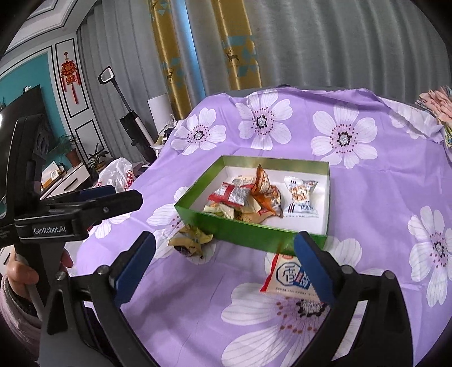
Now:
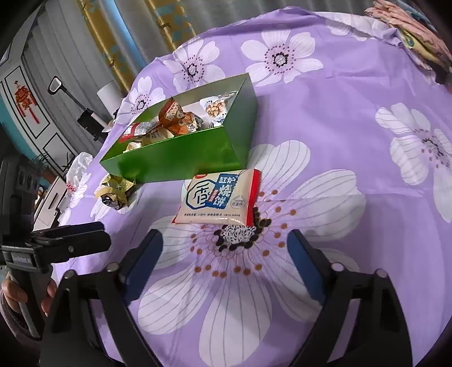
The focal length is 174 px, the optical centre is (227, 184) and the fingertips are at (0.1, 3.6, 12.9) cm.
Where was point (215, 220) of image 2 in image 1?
[299, 296]
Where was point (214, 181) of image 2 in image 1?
[299, 265]
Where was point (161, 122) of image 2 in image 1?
[252, 192]
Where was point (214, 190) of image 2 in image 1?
[299, 272]
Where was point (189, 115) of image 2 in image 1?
[275, 190]
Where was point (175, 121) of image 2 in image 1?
[263, 193]
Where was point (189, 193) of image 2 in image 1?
[278, 270]
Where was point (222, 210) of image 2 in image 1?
[306, 290]
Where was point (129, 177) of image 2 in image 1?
[204, 229]
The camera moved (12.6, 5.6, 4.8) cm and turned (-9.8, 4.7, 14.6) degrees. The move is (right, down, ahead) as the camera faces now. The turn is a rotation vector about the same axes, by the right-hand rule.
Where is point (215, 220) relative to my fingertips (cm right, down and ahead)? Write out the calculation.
Same point in image 1: (299, 296)
Lens distortion: too large to triangulate
Depth ≈ 16.5 cm
Right of the camera = (x - centre x) * depth / focal length = (215 - 227) * 16.5 / 174 = -1.1 cm
Down from the camera = (y - centre y) * depth / focal length = (220 - 184) * 16.5 / 174 = 3.4 cm
Offset = (right, down, depth) - fingertips = (-1.1, 3.4, 16.5) - (0.1, 3.6, 12.9) = (-1.2, -0.2, 3.6) cm
Between the fingers? no
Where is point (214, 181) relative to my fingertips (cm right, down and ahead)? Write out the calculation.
Same point in image 1: (299, 265)
Lens distortion: too large to triangulate
Depth ≈ 19.6 cm
Right of the camera = (x - centre x) * depth / focal length = (214 - 227) * 19.6 / 174 = -1.5 cm
Down from the camera = (y - centre y) * depth / focal length = (181 - 184) * 19.6 / 174 = -0.3 cm
Offset = (right, down, depth) - fingertips = (-1.5, -0.3, 19.6) - (0.1, 3.6, 12.9) = (-1.6, -3.9, 6.7) cm
Between the fingers? no
